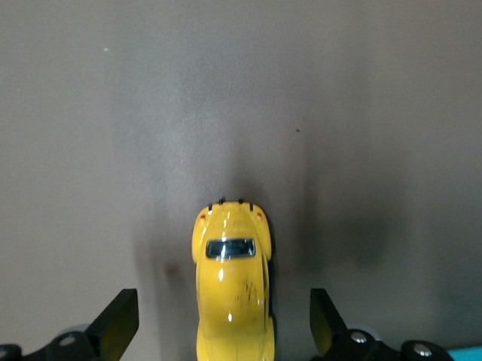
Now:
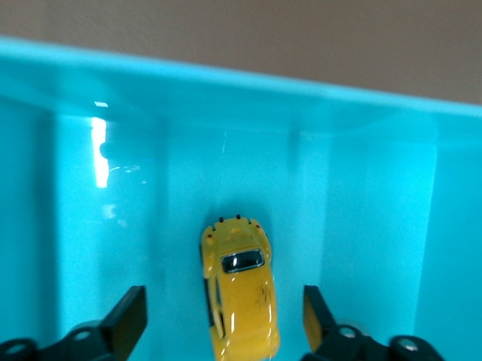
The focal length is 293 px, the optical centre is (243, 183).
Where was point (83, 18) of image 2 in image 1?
[186, 303]
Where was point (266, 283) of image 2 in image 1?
moved
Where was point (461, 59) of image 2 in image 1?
out of view
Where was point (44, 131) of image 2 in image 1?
out of view
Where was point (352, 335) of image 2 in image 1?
on the gripper
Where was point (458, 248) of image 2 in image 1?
out of view
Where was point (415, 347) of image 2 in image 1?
on the gripper
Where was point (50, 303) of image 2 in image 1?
out of view
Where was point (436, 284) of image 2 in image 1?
out of view
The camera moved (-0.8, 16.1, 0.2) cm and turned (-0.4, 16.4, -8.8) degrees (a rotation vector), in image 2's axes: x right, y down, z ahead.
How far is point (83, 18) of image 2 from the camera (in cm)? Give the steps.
Same point in image 1: (186, 303)
Lens distortion: small
With the camera's turn undone = (186, 303) rotated by (0.4, -16.4, 8.8) degrees = (71, 296)
Parallax in y = 296 - 18 = 278 px
Pixels from centre = 296 - 183 = 113 px
Depth = (focal length * move down - pixels from centre * move ahead) / parallax = (293 * 16.1 - 113 * 0.2) / 278 = (4717.3 - 22.6) / 278 = 4694.7 / 278 = 16.9 cm
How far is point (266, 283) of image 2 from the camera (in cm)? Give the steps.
Same point in image 1: it moved, so can't triangulate
Depth by eye ~ 16.2 cm
